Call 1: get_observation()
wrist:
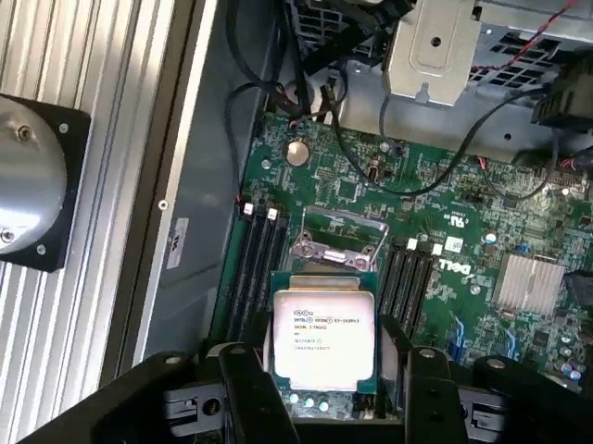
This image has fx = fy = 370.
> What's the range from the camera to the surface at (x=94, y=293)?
The depth is 36.1 centimetres.
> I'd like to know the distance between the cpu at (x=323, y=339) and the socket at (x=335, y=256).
About 16.5 centimetres.
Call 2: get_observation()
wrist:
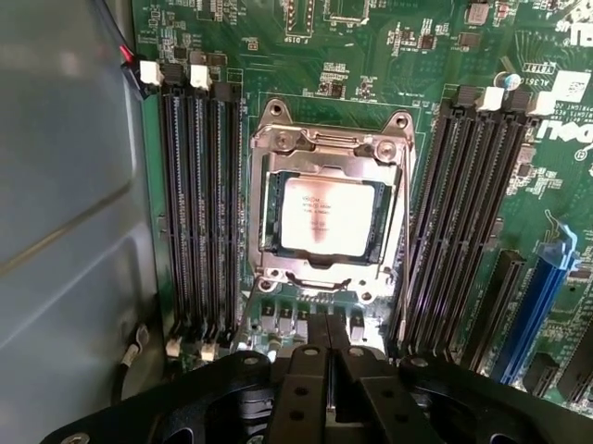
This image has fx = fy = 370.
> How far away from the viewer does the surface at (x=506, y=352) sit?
It's 20.6 centimetres away.
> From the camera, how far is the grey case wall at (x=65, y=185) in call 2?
About 12.7 centimetres.
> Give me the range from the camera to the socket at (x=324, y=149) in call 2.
The depth is 16.4 centimetres.
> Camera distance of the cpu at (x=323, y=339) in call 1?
Estimated at 14.3 centimetres.
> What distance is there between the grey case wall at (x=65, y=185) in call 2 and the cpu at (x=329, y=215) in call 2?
About 10.9 centimetres apart.
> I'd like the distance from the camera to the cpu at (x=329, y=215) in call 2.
The cpu at (x=329, y=215) in call 2 sits about 17.5 centimetres away.
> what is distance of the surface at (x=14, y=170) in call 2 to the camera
Depth: 10.4 centimetres.
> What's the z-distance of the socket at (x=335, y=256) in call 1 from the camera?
That's 30.6 centimetres.
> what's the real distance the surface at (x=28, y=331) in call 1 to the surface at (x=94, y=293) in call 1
Roughly 8.3 centimetres.
